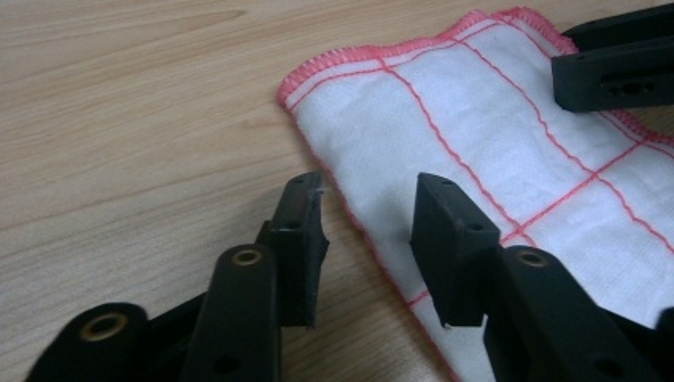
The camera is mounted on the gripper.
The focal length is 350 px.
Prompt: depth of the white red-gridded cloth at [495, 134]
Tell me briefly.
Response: About 12.6 cm from the camera.

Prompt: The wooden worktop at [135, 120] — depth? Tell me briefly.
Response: The wooden worktop at [135, 120] sits about 11.9 cm away.

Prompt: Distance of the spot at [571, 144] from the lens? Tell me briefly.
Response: That's 13.4 cm.

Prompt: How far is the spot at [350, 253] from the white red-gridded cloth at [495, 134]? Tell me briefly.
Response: Approximately 7.0 cm.

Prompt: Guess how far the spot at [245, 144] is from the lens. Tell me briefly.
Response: That's 12.2 cm.

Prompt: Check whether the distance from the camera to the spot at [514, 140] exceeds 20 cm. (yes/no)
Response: no

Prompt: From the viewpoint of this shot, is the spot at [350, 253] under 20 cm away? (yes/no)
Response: yes

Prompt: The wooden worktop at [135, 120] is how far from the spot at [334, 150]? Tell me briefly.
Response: ~7.0 cm

